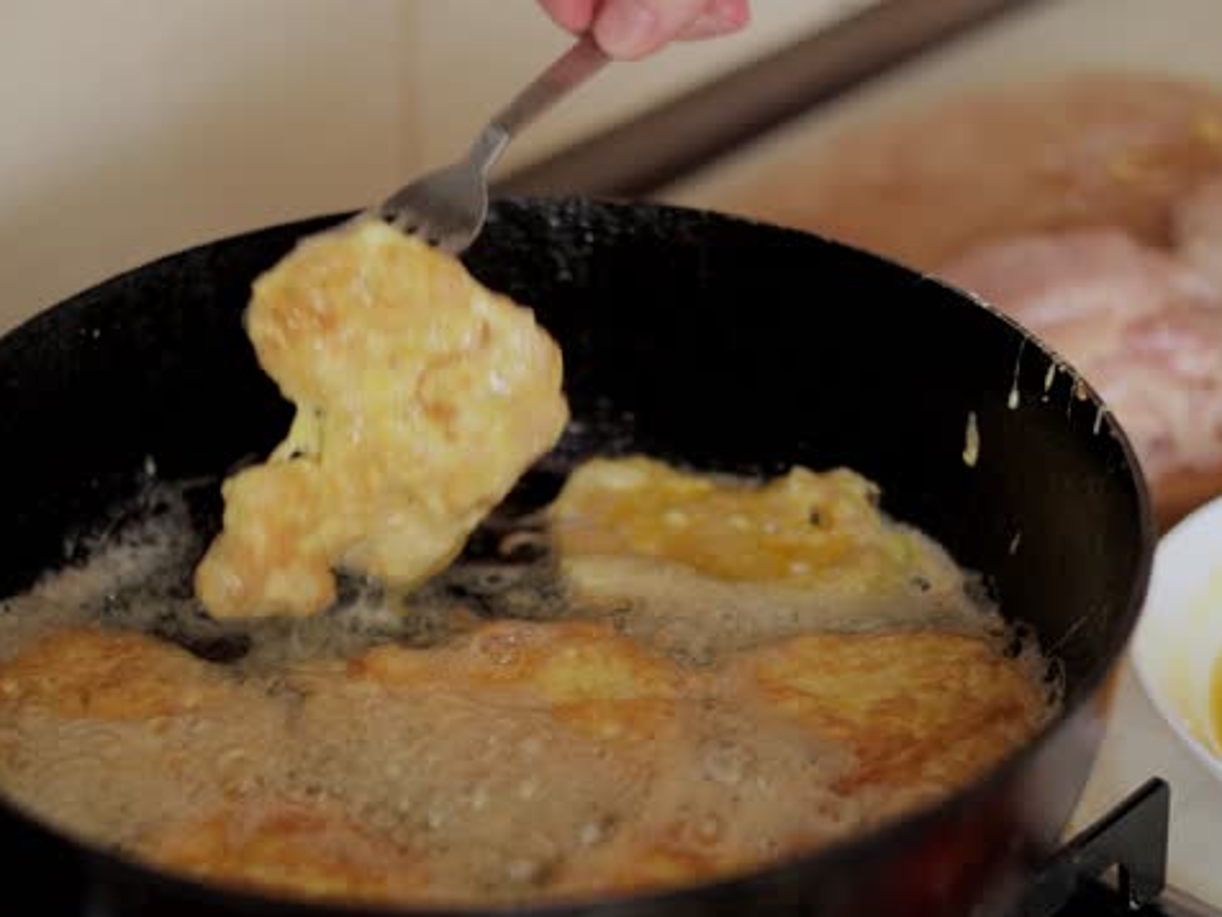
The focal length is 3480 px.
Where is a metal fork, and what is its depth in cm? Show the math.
Location: (468, 178)
Opposite edges: (412, 235), (594, 42)
Size in pixels = sqrt((594 - 412)^2 + (235 - 42)^2) = 265 px
True size ≈ 6.4 cm
Depth = focal length * true size / size in pixels = 3480 * 6.4 / 265 = 84.0 cm
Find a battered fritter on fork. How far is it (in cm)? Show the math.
Location: (381, 419)
Opposite edges: (268, 615), (463, 270)
Size in pixels = sqrt((463 - 268)^2 + (615 - 270)^2) = 396 px
True size ≈ 9.2 cm
Depth = focal length * true size / size in pixels = 3480 * 9.2 / 396 = 80.8 cm
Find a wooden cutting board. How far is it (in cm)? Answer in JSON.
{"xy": [1143, 181], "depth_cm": 112.0}
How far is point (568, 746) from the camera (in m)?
0.767
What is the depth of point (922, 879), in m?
0.648
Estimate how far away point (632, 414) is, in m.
0.906
